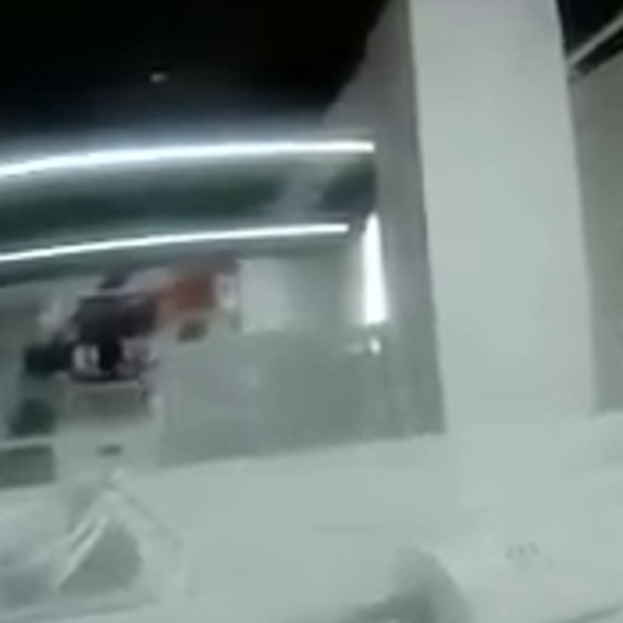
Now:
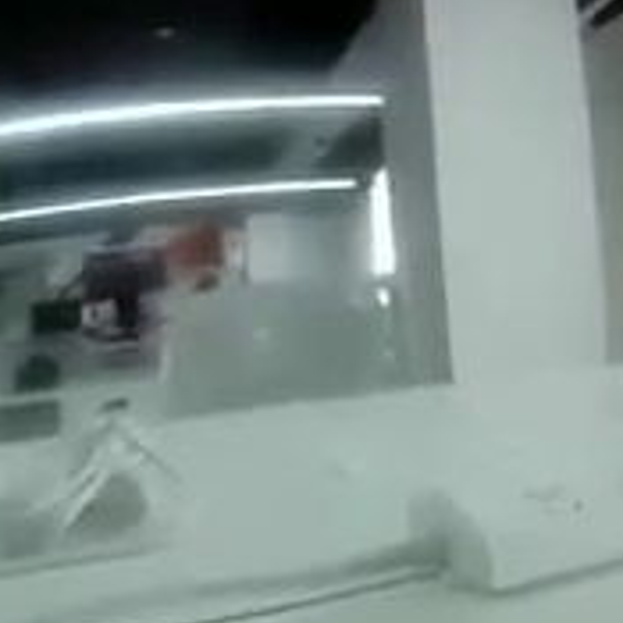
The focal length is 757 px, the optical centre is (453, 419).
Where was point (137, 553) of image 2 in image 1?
[133, 605]
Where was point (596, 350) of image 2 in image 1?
[584, 398]
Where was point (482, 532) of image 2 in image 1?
[460, 589]
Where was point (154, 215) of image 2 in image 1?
[148, 259]
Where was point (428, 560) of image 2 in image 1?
[418, 613]
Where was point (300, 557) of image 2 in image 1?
[289, 611]
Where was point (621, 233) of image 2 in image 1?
[610, 278]
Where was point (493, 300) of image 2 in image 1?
[483, 347]
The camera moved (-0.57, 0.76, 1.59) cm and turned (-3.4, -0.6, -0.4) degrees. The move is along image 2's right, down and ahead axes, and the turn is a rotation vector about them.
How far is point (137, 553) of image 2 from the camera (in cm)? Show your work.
Same point in image 1: (133, 605)
Lens distortion: too large to triangulate
Estimated depth ≈ 34.7 cm
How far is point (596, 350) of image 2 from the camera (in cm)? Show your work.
Same point in image 1: (584, 398)
Lens distortion: small
With the camera's turn undone = (584, 398) rotated by (3.4, 0.6, 0.4) degrees = (593, 354)
Disparity in y = 354 - 350 = 4 px, too small to triangulate
Estimated depth ≈ 337.1 cm
